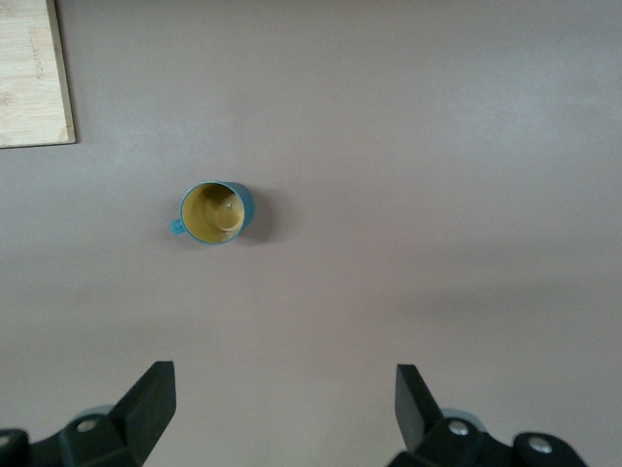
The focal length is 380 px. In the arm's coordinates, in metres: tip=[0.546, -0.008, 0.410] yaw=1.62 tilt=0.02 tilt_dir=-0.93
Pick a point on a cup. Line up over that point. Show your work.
Cup: at (217, 209)
Spot straight below the gripper: (309, 239)
Gap right in the picture ≈ -0.138 m
Gap up in the picture ≈ 0.047 m
Picture right, in the arm's axes = (cos(yaw), sin(yaw)) = (cos(1.62), sin(1.62)) = (-0.049, 0.999)
Picture up, in the arm's axes = (-sin(yaw), cos(yaw)) = (-0.999, -0.049)
Move = gap right × picture right + gap up × picture up = -0.138 × (-0.049, 0.999) + 0.047 × (-0.999, -0.049) = (-0.040, -0.140) m
Target = tip + move = (0.546, -0.008) + (-0.040, -0.140) = (0.506, -0.148) m
Length of the move = √((-0.040)² + (-0.140)²) = 0.146 m
Lined up to begin with (within 0.02 m)? 0.146 ≥ 0.02, so no
